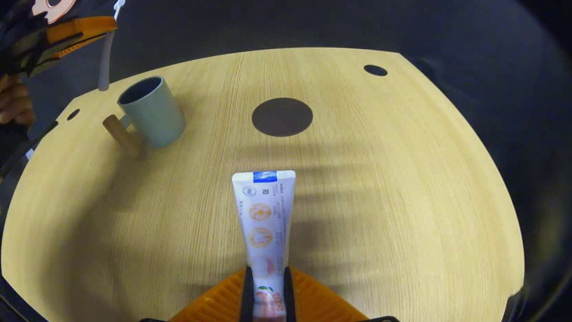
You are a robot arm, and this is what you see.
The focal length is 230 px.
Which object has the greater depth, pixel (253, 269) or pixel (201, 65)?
Pixel (201, 65).
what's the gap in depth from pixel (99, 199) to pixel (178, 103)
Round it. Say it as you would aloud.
Fourteen centimetres.
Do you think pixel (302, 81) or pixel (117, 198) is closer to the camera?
Pixel (117, 198).
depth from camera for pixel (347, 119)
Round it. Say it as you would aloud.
Thirty-three centimetres.
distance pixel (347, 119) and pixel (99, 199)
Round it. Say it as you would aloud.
Forty-two centimetres.
